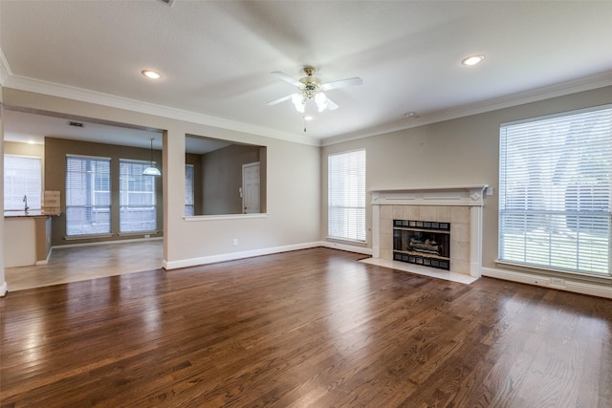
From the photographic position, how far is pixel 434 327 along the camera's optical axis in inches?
98.7

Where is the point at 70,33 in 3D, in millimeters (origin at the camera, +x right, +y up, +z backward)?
(-2162, 1561, -2396)

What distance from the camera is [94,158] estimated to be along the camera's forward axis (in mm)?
7020

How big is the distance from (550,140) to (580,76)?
796 millimetres

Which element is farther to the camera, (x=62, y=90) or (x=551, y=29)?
(x=62, y=90)

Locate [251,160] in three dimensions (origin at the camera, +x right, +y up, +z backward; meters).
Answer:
(-1.38, 1.12, -6.66)

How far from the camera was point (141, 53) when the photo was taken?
8.93 ft

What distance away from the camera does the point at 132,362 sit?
196 cm

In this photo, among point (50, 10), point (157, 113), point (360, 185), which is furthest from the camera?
point (360, 185)

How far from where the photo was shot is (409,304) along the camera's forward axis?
3.06 m

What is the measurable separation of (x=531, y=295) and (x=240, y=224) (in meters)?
4.77

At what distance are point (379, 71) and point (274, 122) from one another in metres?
2.57

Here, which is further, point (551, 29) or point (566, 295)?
point (566, 295)

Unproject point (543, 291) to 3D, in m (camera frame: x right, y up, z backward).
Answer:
(3.15, -1.17, -3.46)

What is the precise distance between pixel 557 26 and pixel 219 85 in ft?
11.7

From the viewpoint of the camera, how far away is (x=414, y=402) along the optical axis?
158 cm

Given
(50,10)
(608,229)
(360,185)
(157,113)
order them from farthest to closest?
(360,185), (157,113), (608,229), (50,10)

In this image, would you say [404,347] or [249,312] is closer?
[404,347]

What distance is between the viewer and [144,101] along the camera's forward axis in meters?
4.10

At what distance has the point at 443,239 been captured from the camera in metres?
4.61

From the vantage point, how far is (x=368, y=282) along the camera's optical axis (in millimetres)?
3861

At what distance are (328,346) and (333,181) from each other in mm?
4797

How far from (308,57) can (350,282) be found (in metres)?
2.99
